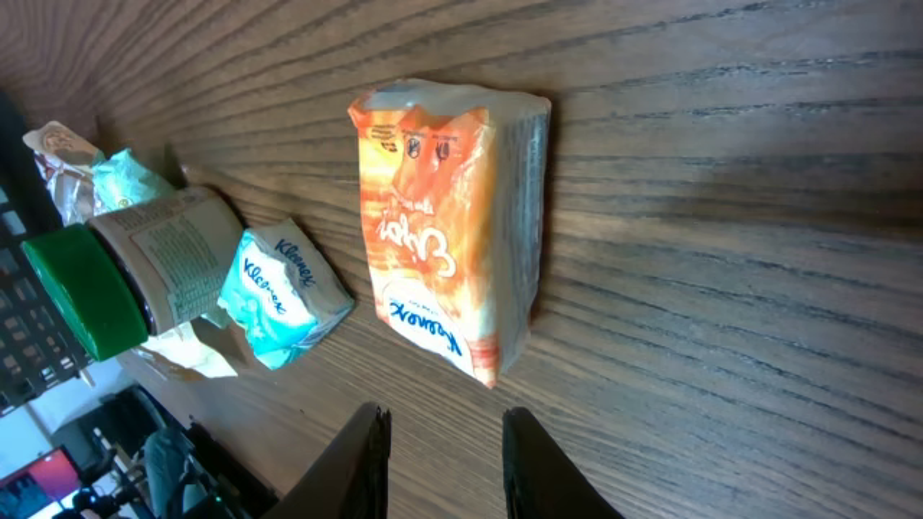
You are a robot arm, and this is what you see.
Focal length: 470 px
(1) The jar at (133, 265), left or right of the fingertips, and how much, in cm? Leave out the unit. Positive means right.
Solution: -15
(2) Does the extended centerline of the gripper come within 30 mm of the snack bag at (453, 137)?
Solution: No.
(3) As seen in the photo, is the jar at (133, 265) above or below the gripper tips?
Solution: Above.
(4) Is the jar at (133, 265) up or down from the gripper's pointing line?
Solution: down
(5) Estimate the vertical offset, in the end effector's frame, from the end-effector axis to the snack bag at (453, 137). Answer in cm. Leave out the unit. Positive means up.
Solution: 5
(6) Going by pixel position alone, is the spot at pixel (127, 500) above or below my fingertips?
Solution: Below.
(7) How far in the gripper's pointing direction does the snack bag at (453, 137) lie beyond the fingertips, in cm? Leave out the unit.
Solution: 3
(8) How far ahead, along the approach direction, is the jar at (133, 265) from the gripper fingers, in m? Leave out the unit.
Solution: 0.12
